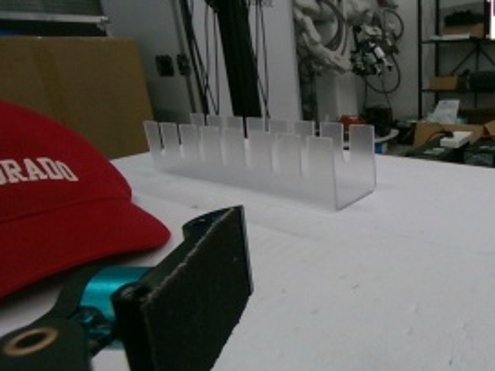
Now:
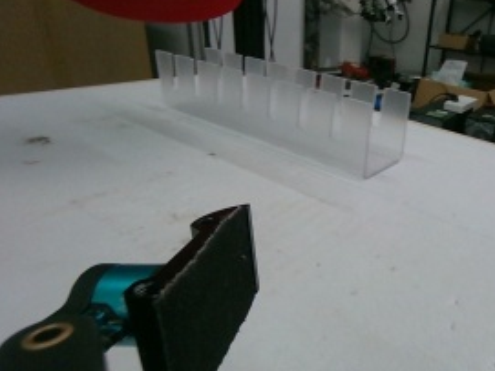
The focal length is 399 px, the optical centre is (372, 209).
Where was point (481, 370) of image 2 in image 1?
[434, 368]
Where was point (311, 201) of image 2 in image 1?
[283, 236]
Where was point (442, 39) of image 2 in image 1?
[433, 82]
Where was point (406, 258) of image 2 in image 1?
[370, 275]
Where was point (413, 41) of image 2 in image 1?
[406, 88]
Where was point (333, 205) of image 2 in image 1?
[304, 237]
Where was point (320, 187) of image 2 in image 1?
[294, 223]
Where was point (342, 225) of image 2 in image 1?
[311, 254]
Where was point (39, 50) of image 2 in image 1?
hidden
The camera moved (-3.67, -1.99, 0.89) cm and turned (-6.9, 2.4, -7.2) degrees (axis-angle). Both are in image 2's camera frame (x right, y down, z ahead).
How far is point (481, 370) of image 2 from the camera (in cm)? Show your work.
In image 1: (434, 368)
Lens distortion: small
With the camera's turn undone = (434, 368) rotated by (6.9, -2.4, 7.2) degrees = (398, 319)
Parallax in x = 398 - 481 = -83 px
Pixels from centre = 398 - 372 = 26 px
Depth = (focal length · move right - pixels from centre · move ahead) / parallax = (399 · (-3.67) - 26 · 0.89) / (-83) = (-1464.33 - 23.14) / (-83) = -1487.47 / (-83) = 17.9 cm
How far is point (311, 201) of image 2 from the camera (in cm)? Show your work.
In image 1: (283, 236)
Lens distortion: small
With the camera's turn undone = (283, 236) rotated by (6.9, -2.4, 7.2) degrees = (266, 175)
Parallax in x = 266 - 311 = -45 px
Pixels from centre = 266 - 372 = -106 px
Depth = (focal length · move right - pixels from centre · move ahead) / parallax = (399 · (-3.67) - (-106) · 0.89) / (-45) = (-1464.33 - (-94.34)) / (-45) = -1369.99 / (-45) = 30.4 cm
